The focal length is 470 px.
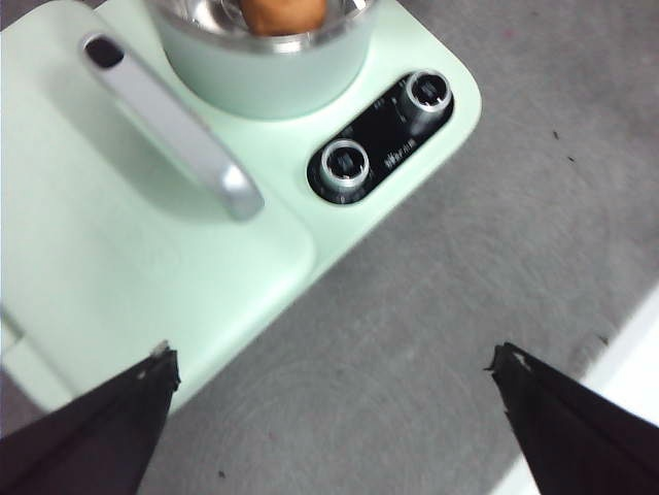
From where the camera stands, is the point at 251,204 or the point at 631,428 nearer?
the point at 631,428

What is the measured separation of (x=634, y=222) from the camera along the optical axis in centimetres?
41.8

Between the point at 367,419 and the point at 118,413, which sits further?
the point at 367,419

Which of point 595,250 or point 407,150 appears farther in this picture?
point 595,250

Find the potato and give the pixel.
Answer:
[283,13]

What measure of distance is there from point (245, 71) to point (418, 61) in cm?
15.5

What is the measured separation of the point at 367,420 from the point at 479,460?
0.09 m

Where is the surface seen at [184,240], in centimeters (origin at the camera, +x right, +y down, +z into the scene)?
(-9.4, -0.4, 28.7)

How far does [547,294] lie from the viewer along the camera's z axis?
1.298 ft

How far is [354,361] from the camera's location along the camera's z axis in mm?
369

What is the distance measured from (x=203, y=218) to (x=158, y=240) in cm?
3.0

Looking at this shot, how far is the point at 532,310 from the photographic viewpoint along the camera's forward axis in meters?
0.39

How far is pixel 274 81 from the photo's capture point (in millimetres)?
294

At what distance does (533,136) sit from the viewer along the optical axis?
1.409 feet

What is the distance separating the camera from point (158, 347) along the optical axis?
0.27m

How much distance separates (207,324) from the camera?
281 millimetres

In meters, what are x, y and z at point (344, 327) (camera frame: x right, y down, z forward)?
(0.006, 0.064, 0.375)
